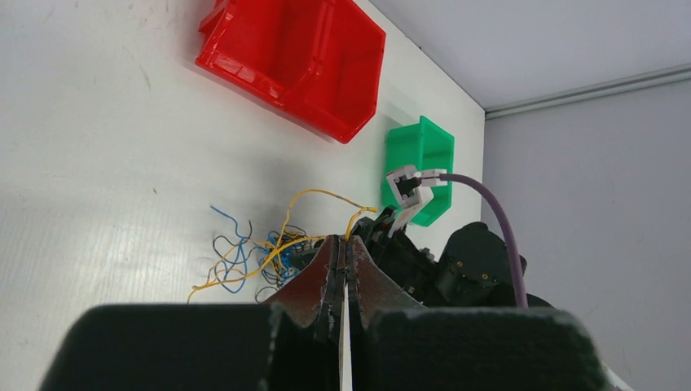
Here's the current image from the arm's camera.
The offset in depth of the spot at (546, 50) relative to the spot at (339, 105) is 19 cm.
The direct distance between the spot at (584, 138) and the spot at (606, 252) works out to 28 cm.
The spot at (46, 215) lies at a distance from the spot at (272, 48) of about 33 cm.
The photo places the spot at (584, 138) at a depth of 85 cm.
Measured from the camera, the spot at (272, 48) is 48 cm away.
